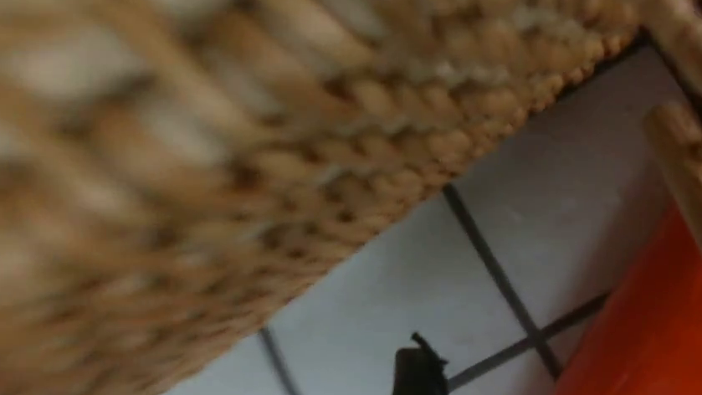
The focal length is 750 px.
[request] How far away from the viewer does the spot at (x=520, y=230) sit?
[reply] 14.5 cm
[request] Could you work out the distance between the spot at (x=321, y=335) and the spot at (x=479, y=284)?
[reply] 3.3 cm
[request] What distance separates the spot at (x=622, y=389) from the camera?
[reply] 12.1 cm
[request] So how far away from us is the spot at (x=477, y=233) in this picture?
[reply] 14.6 cm
